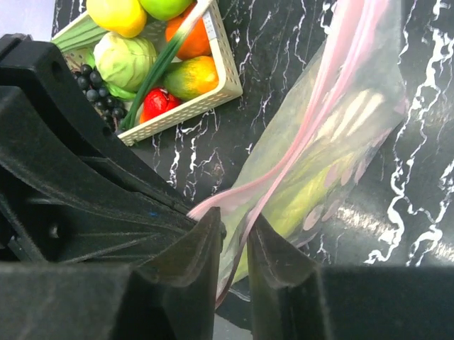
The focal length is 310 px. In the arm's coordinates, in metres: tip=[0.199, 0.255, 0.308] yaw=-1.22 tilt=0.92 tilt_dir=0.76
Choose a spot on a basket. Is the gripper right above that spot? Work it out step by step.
Basket: at (228, 90)
Where the gripper would land: (335, 176)
Offset right in the image ~ -0.128 m
Offset up in the image ~ 0.117 m
Image right, in the arm's axes = (cos(yaw), sin(yaw)) = (cos(-1.22), sin(-1.22)) = (0.344, -0.939)
Image up, in the arm's axes = (-sin(yaw), cos(yaw)) = (0.939, 0.344)
Move = offset right * image right + offset up * image up = -0.128 * (0.344, -0.939) + 0.117 * (0.939, 0.344) = (0.066, 0.160) m
Goal = tip + move = (0.199, 0.255) + (0.066, 0.160) = (0.265, 0.415) m
Distance to move = sqrt(0.066**2 + 0.160**2) = 0.173 m
Lined up (within 0.02 m)? 0.173 >= 0.02, so no
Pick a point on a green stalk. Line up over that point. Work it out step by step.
Green stalk: at (170, 51)
Where the gripper would land: (335, 176)
Offset right in the image ~ -0.201 m
Offset up in the image ~ 0.172 m
Image right, in the arm's axes = (cos(yaw), sin(yaw)) = (cos(-1.22), sin(-1.22)) = (0.344, -0.939)
Image up, in the arm's axes = (-sin(yaw), cos(yaw)) = (0.939, 0.344)
Move = offset right * image right + offset up * image up = -0.201 * (0.344, -0.939) + 0.172 * (0.939, 0.344) = (0.092, 0.248) m
Goal = tip + move = (0.199, 0.255) + (0.092, 0.248) = (0.291, 0.503) m
Distance to move = sqrt(0.092**2 + 0.248**2) = 0.265 m
Lined up already (within 0.02 m)? 0.265 >= 0.02, so no
